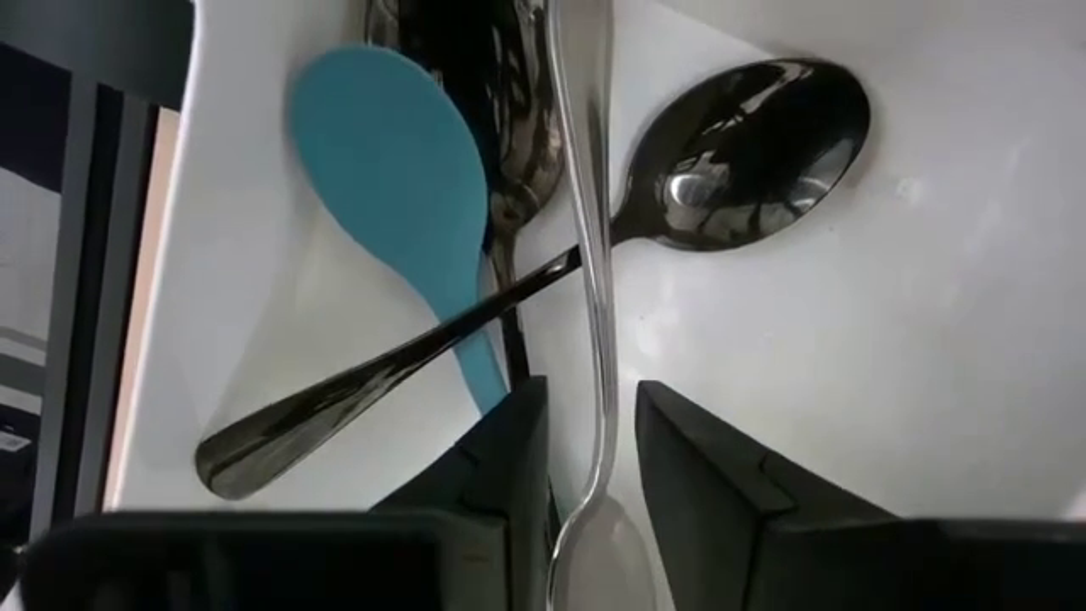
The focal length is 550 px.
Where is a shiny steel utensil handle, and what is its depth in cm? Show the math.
Location: (246, 455)
Edges: (202, 481), (579, 265)
Span in the image = √((579 - 202)² + (481 - 265)²) = 434 px
True span ≈ 10.1 cm
Distance from the camera = focal length × true span / span in the image = 550 × 10.1 / 434 = 12.8 cm
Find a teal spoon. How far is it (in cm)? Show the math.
Location: (379, 128)
Edges: (324, 57), (477, 287)
Span in the image = √((477 - 324)² + (287 - 57)²) = 276 px
True span ≈ 5.7 cm
Distance from the camera = focal length × true span / span in the image = 550 × 5.7 / 276 = 11.4 cm
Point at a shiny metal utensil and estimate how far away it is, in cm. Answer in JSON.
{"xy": [477, 41], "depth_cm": 11.9}
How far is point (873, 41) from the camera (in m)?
0.128
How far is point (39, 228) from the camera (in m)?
0.151
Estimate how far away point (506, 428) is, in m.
0.081
